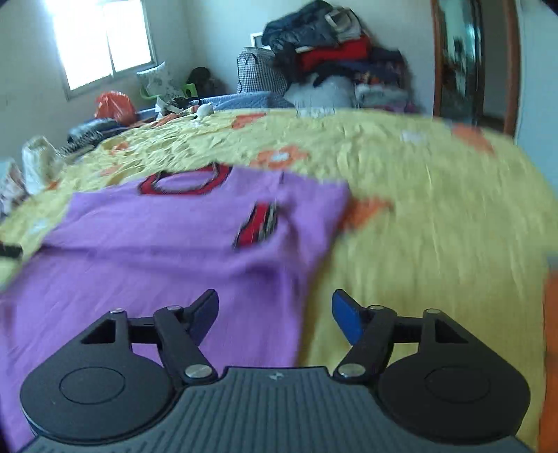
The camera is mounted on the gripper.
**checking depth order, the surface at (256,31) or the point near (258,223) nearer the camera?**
the point near (258,223)

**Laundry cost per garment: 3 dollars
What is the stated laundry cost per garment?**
3 dollars

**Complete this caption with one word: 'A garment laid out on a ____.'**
Bed

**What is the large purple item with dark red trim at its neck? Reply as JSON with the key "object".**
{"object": "sweater"}

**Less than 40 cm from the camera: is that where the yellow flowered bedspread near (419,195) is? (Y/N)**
Y

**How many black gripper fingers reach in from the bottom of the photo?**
Two fingers

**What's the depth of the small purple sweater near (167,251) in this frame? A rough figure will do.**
27 cm

